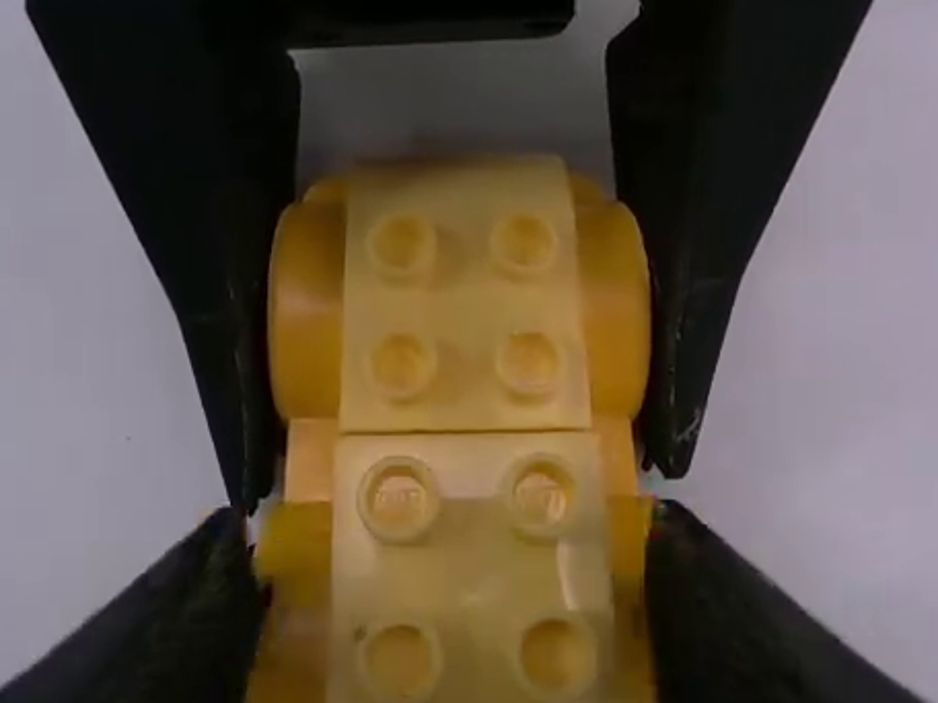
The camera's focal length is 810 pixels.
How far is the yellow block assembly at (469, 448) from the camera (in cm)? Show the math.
Real size ~ 4.4 cm
Edges: (289, 448), (630, 448)
Apparent size = 630 - 289 = 341 px
Depth = focal length * real size / apparent size = 810 * 4.4 / 341 = 10.5 cm
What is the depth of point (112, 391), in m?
0.141
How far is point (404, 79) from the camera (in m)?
0.169
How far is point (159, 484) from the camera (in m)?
0.135
